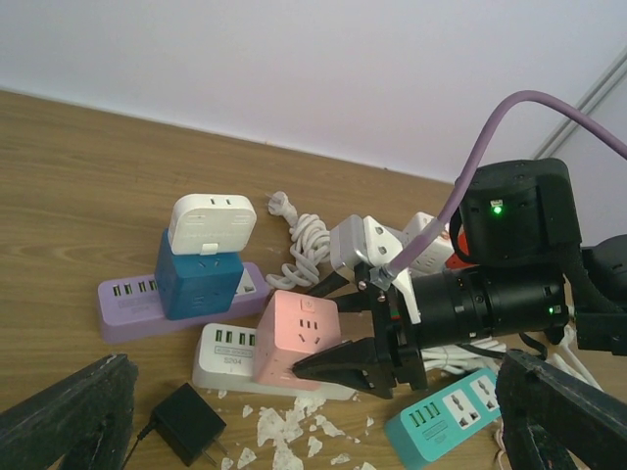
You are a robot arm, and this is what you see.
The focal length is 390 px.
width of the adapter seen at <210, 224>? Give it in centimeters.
6.7
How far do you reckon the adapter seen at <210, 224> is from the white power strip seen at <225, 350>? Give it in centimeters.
11.7
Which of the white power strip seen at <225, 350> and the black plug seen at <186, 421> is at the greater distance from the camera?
white power strip
